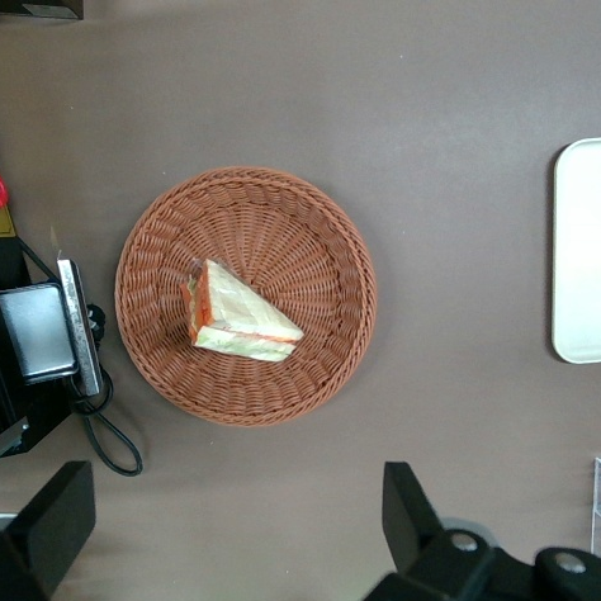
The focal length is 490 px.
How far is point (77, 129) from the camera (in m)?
0.570
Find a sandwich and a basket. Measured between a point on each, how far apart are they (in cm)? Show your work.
Sandwich: at (237, 315), depth ~ 50.3 cm
Basket: at (302, 216), depth ~ 55.9 cm
Offset across the image ~ 13.1 cm
Depth offset = 55.9 - 50.3 = 5.6 cm
Distance = sqrt(offset across the image**2 + depth offset**2) = sqrt(13.1**2 + 5.6**2) = 14.2 cm
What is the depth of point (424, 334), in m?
0.608
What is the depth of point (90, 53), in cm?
55.5
